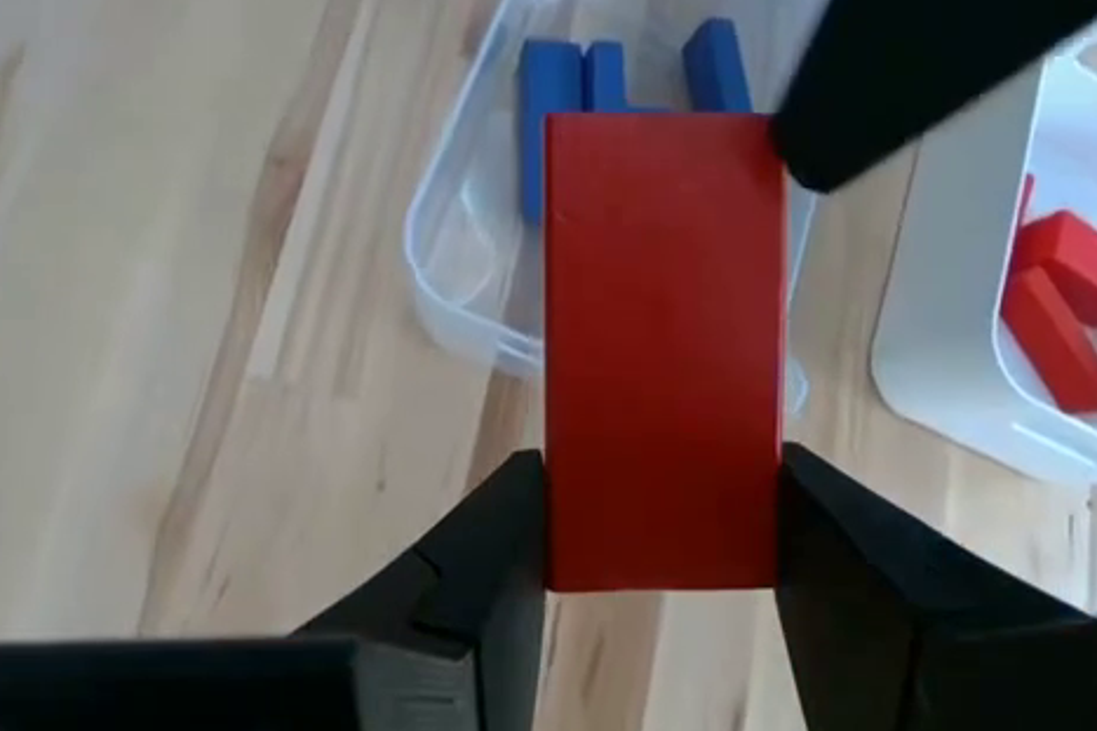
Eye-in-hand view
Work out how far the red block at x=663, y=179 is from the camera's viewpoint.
Approx. 0.092 metres

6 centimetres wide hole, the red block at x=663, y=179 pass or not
Yes

